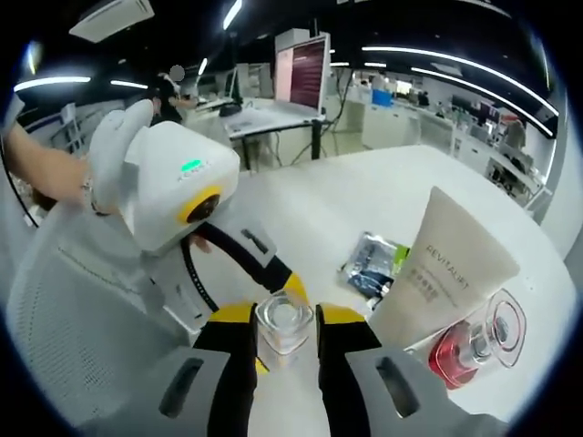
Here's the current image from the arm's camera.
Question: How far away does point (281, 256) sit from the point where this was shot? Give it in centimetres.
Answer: 28.4 cm

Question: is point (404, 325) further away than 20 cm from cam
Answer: no

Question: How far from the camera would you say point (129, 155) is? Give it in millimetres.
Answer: 62 mm

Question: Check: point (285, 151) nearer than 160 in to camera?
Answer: yes

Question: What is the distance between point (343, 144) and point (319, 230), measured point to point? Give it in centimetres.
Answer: 288.1 cm

